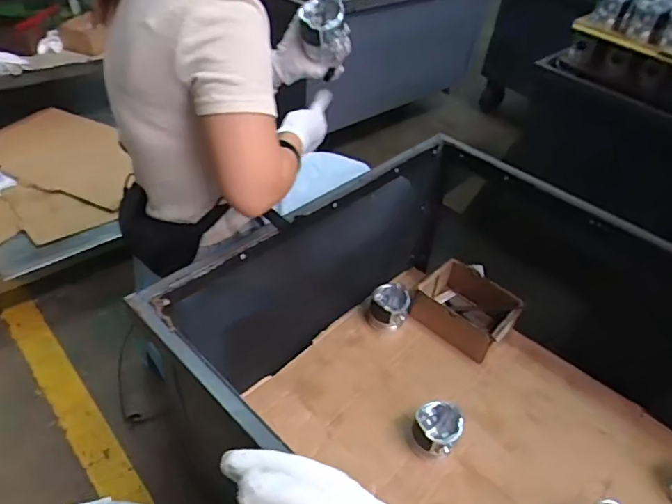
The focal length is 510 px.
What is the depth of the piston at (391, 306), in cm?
112.6
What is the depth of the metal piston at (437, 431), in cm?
91.2
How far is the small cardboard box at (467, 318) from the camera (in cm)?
113.1
